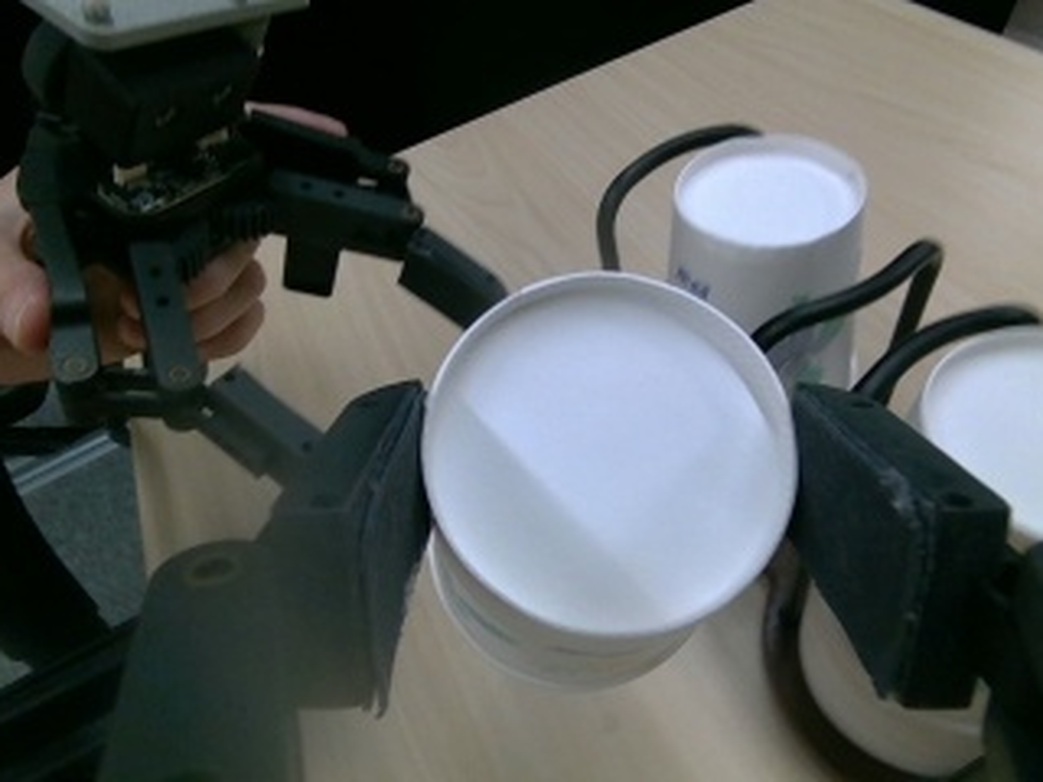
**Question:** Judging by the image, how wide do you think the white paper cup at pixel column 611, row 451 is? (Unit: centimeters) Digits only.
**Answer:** 4.6

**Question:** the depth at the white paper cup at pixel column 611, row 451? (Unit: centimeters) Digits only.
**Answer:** 9.0

